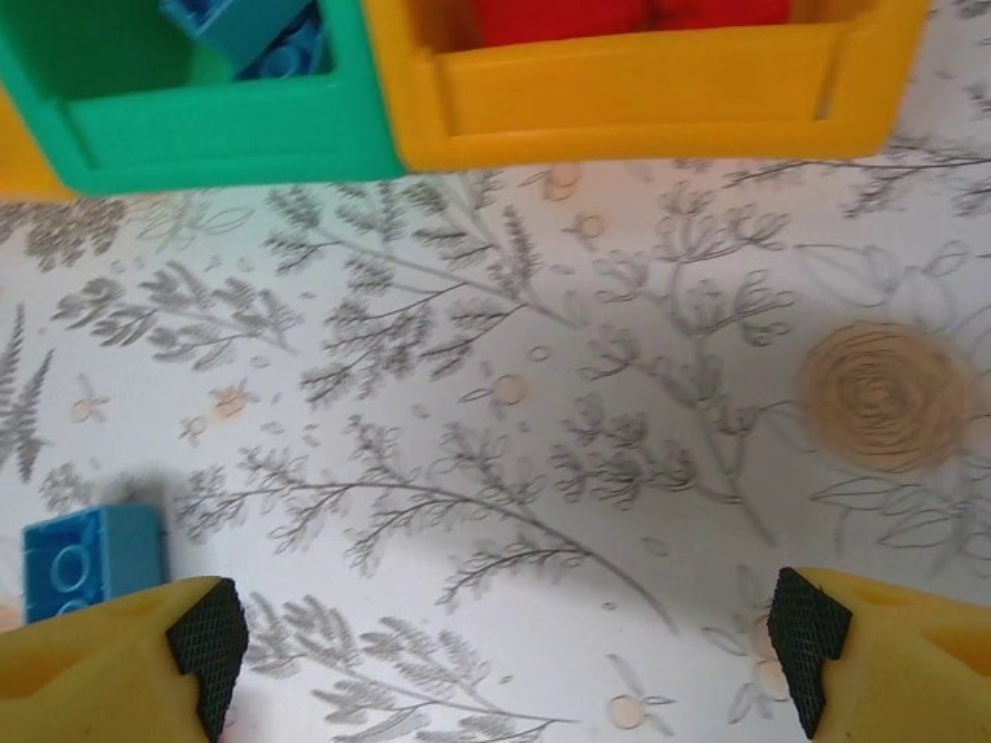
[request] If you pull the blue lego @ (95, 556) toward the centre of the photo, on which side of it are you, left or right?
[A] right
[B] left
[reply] A
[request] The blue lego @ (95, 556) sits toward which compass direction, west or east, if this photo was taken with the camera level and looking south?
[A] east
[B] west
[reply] A
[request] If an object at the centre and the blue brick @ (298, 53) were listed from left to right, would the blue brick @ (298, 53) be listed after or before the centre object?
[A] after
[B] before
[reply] B
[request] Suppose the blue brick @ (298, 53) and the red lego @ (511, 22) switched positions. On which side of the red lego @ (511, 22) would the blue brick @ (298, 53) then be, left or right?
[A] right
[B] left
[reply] A
